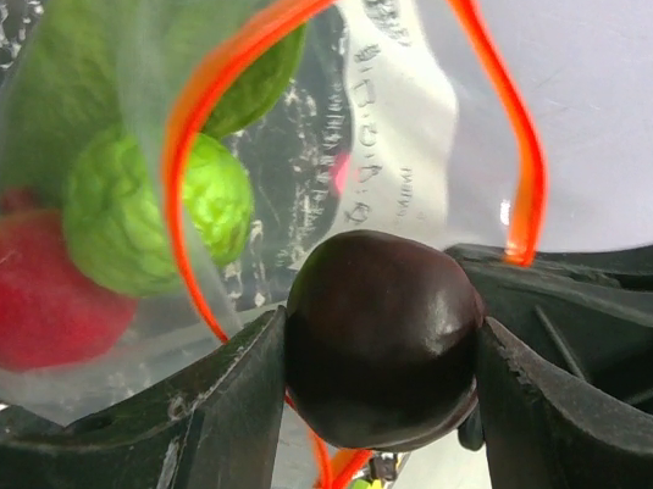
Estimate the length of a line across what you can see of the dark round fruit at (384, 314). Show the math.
Actual span ≈ 5.8 cm
Opposite edges: (376, 449), (389, 234)
Span in the image = sqrt((389 - 376)^2 + (449 - 234)^2) = 215 px
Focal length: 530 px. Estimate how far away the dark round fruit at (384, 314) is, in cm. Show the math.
Depth = focal length * actual span / span in the image = 530 * 5.8 / 215 = 14.3 cm
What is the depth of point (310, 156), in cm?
57.7
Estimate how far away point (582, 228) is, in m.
0.766
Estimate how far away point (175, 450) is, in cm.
7.0
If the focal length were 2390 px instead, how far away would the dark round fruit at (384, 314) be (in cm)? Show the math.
Depth = focal length * actual span / span in the image = 2390 * 5.8 / 215 = 64.5 cm
